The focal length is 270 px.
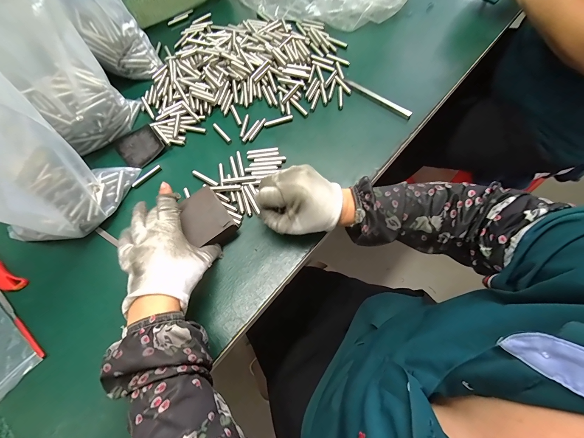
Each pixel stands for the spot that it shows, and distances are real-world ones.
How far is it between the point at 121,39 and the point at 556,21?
732 mm

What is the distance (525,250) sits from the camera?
0.243 metres

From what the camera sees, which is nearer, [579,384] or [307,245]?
[579,384]

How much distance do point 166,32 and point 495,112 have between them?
0.776 metres

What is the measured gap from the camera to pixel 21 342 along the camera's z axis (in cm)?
31.9

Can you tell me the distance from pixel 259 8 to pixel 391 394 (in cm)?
72.7

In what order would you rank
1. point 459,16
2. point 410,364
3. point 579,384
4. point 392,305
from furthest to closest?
point 459,16
point 392,305
point 410,364
point 579,384

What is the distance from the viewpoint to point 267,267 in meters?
0.343

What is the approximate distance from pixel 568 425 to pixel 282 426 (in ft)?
1.437

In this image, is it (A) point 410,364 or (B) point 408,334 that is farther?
(B) point 408,334

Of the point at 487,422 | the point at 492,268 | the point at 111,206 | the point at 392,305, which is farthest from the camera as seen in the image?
the point at 392,305

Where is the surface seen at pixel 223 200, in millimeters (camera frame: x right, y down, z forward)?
(-98, -27, 384)

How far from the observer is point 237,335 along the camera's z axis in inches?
12.28

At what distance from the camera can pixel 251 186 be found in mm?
385

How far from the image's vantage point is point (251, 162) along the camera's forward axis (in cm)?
41.2

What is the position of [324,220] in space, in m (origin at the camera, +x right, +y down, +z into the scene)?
(0.038, 0.002, 0.317)

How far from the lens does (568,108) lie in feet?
1.796

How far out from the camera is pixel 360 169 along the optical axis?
41.1cm

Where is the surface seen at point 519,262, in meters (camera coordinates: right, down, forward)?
(0.208, 0.040, 0.248)

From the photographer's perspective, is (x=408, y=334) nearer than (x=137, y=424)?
No

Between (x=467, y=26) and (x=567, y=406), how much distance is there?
699 millimetres

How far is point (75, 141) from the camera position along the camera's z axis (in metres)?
0.405

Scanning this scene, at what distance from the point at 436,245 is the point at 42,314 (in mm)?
492
